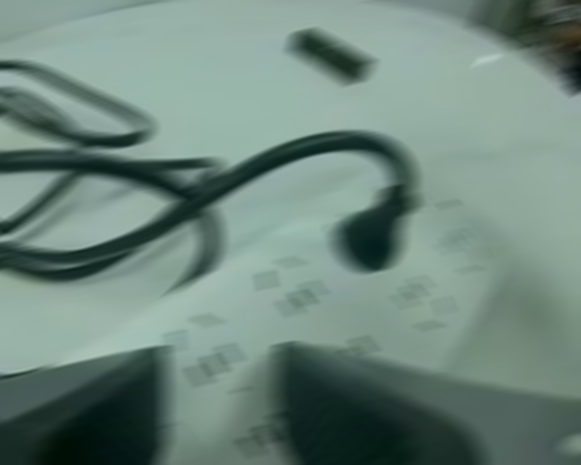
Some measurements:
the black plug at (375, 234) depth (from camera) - 133 mm.
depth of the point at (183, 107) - 218 mm.
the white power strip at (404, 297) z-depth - 137 mm.
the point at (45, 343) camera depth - 121 mm.
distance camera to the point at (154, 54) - 246 mm.
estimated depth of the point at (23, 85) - 193 mm.
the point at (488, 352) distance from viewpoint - 165 mm.
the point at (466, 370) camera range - 158 mm.
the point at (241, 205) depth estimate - 184 mm.
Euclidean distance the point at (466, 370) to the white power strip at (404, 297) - 62 mm.
